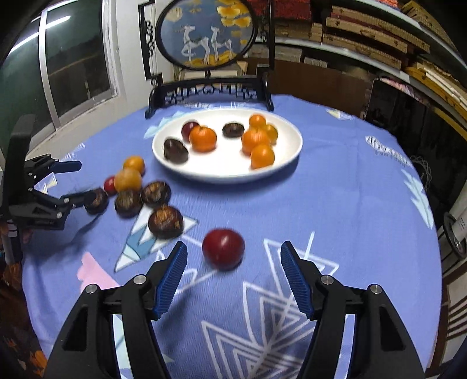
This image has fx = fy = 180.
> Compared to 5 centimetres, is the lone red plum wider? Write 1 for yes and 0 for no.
0
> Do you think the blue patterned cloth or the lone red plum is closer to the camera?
I'd say the lone red plum.
